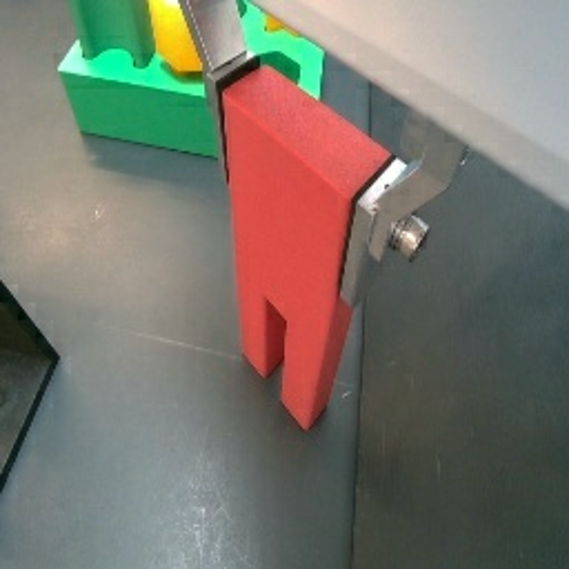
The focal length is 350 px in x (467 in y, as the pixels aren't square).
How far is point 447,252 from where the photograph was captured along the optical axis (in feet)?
0.740

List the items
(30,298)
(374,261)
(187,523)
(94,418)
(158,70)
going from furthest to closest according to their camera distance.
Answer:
(158,70) > (30,298) > (94,418) > (187,523) > (374,261)

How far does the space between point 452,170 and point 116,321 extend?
0.767 feet

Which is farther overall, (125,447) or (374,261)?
(125,447)

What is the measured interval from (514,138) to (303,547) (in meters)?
0.193

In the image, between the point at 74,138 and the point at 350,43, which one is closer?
the point at 350,43

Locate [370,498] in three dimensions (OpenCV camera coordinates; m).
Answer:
(0.052, 0.091, 0.196)

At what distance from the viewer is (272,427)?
0.743ft

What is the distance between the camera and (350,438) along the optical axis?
0.742 feet

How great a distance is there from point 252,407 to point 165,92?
212mm

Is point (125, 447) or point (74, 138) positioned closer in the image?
point (125, 447)

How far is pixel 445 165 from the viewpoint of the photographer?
9.4 cm

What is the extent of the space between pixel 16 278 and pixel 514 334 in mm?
333

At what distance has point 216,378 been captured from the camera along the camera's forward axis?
0.239 meters

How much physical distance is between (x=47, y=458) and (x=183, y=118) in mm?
223

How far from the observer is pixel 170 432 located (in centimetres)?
22.1

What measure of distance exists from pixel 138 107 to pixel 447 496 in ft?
1.051

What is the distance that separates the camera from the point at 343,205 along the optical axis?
0.116 metres

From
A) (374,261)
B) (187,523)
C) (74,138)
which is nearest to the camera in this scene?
(374,261)

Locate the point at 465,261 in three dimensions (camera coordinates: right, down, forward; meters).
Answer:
(0.116, -0.011, 0.213)

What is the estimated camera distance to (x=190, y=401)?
231mm

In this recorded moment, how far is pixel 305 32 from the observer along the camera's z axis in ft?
0.262

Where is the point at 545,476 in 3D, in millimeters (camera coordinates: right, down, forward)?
(112, 60, 144)
